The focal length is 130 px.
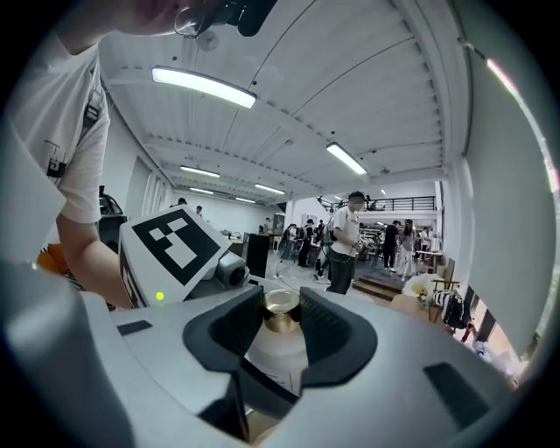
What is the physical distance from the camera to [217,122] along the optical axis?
1913 millimetres

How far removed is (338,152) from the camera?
1.971 m

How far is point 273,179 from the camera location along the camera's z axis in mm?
4668

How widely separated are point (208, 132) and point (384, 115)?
3.116m

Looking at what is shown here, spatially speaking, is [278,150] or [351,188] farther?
[351,188]

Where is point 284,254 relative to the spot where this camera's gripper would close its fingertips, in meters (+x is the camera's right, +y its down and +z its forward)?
(0.081, 1.232, 4.971)

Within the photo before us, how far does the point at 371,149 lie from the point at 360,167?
44.4 centimetres

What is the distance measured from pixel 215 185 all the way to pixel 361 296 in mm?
6199

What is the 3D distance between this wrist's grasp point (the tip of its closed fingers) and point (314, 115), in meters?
2.298

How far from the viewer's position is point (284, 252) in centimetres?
507.4

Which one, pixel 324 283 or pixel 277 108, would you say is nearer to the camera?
pixel 277 108

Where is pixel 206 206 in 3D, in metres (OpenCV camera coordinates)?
(-3.318, -0.623, 5.231)

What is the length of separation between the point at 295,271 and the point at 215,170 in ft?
14.202

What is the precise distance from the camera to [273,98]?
1418 mm

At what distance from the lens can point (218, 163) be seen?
363.4 cm

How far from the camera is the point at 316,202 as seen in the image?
5.084 m

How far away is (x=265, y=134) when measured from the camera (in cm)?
225.9

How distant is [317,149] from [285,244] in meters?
3.538

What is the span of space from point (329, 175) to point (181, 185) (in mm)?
6091

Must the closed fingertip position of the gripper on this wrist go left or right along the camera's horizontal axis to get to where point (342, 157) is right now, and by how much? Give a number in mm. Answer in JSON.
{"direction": "right", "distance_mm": 1060}

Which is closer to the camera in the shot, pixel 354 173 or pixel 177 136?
pixel 177 136

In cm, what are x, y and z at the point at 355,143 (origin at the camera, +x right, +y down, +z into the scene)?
(136.8, -145.8, 209.9)

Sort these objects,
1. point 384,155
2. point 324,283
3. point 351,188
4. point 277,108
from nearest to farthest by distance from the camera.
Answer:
1. point 277,108
2. point 384,155
3. point 324,283
4. point 351,188

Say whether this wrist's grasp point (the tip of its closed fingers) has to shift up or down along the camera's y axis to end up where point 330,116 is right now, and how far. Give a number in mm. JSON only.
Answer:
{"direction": "up", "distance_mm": 1620}

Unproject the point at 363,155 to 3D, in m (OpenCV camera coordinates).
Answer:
(1.709, -1.402, 2.385)

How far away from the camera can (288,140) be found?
2380 mm

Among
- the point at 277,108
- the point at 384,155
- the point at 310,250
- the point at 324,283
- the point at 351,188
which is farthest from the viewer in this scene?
the point at 310,250
